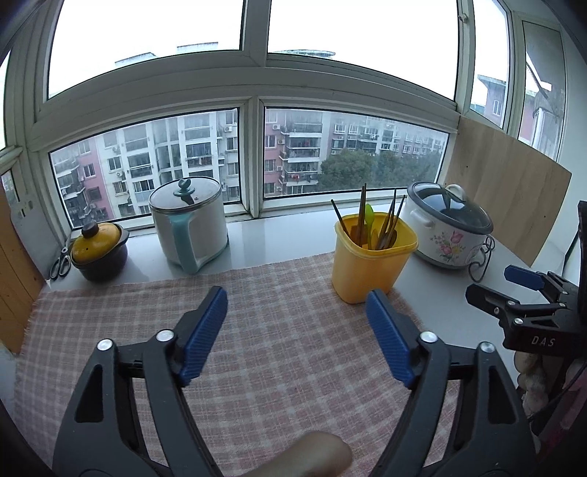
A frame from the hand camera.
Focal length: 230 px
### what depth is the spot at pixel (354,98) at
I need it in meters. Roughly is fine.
0.53 m from the camera.

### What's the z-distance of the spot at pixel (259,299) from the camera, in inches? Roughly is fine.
Depth: 16 in.

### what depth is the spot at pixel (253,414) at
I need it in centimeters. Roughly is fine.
23 cm from the camera.

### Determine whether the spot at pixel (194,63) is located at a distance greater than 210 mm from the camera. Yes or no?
Yes.

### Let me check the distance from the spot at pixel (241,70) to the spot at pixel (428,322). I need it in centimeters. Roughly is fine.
Straight line: 67 cm.

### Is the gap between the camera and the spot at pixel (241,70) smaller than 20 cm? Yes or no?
No.

